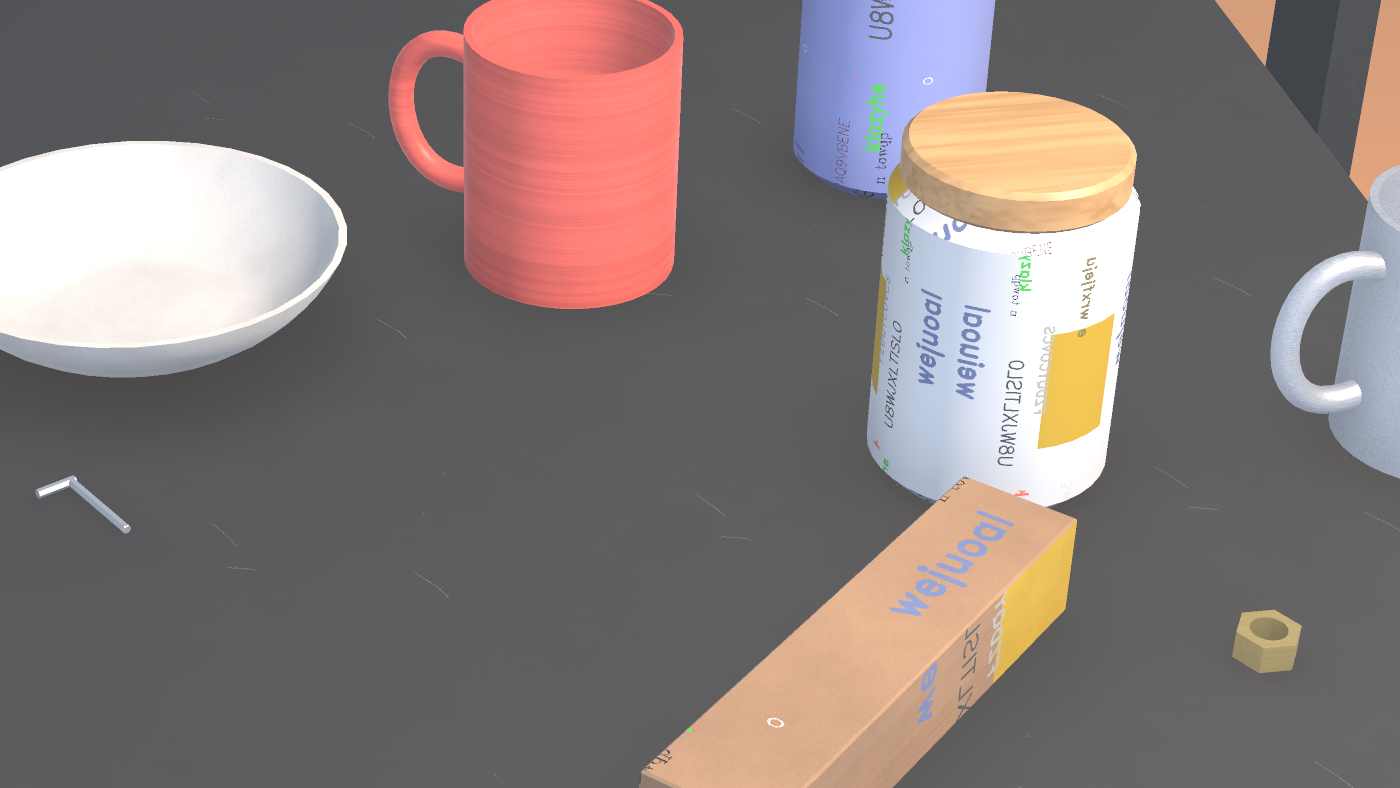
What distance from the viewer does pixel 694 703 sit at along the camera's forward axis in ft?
2.95

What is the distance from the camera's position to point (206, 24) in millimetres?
1302

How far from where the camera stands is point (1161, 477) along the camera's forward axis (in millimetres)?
1018

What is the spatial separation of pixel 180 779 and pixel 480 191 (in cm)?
31.1

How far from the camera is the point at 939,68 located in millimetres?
1152

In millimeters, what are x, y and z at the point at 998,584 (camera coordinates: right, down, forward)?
(92, 59, 895)

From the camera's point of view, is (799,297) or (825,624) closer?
(825,624)

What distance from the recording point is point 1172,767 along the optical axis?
2.891 feet

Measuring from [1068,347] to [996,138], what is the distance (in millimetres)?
73

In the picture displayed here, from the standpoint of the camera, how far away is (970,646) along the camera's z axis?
0.88 m

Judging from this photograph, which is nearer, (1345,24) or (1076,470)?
(1076,470)

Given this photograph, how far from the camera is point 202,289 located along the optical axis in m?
1.09

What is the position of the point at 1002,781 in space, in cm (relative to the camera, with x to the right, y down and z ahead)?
(9.1, 11.7, 87.2)

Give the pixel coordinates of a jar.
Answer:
[1002, 296]

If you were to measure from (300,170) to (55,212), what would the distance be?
115 mm

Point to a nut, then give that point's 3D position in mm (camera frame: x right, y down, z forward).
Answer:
(1266, 641), at (180, 79, 921)

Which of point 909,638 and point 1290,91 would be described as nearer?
point 909,638

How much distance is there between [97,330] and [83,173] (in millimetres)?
83

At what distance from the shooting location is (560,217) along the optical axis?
3.542 ft
